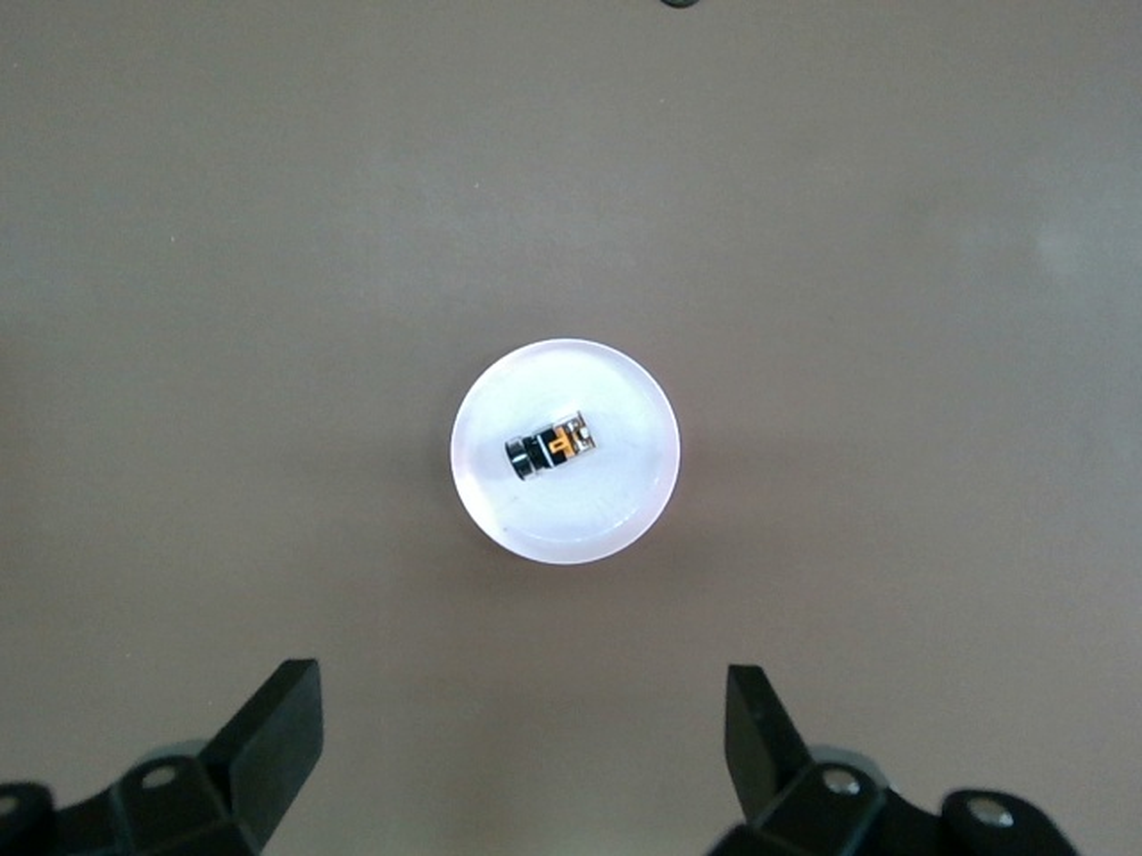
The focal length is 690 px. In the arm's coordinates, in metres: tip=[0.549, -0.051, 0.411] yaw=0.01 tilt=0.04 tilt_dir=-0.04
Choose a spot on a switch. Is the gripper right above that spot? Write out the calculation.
Switch: pixel (555, 448)
Spot straight below the gripper: (535, 450)
Error right in the image ≈ 0.016 m
Error up in the image ≈ 0.002 m
Image right, in the arm's axes = (cos(yaw), sin(yaw)) = (cos(0.01), sin(0.01)) = (1.000, 0.010)
Image up, in the arm's axes = (-sin(yaw), cos(yaw)) = (-0.010, 1.000)
Move = error right · image right + error up · image up = 0.016 · (1.000, 0.010) + 0.002 · (-0.010, 1.000) = (0.016, 0.002) m
New position = tip + move = (0.549, -0.051) + (0.016, 0.002) = (0.565, -0.049) m
Length of the move = √(0.016² + 0.002²) = 0.016 m
Lined up (within 0.02 m)? 0.016 < 0.02, so yes
